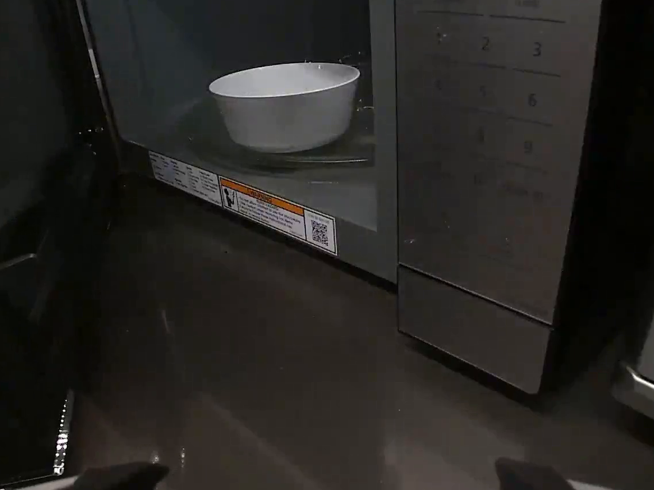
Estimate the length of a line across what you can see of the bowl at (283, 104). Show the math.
Actual size ≈ 10.1 cm
Opposite edges: (220, 114), (354, 103)
Size in the image = sqrt((354 - 220)^2 + (114 - 103)^2) = 134 px
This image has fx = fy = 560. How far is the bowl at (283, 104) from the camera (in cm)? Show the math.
Depth = focal length * actual size / size in the image = 560 * 10.1 / 134 = 42.2 cm
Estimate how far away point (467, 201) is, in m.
0.234
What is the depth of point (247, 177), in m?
0.429
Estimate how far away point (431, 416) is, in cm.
27.4
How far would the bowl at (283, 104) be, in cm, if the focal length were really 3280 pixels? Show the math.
Depth = focal length * actual size / size in the image = 3280 * 10.1 / 134 = 247.2 cm
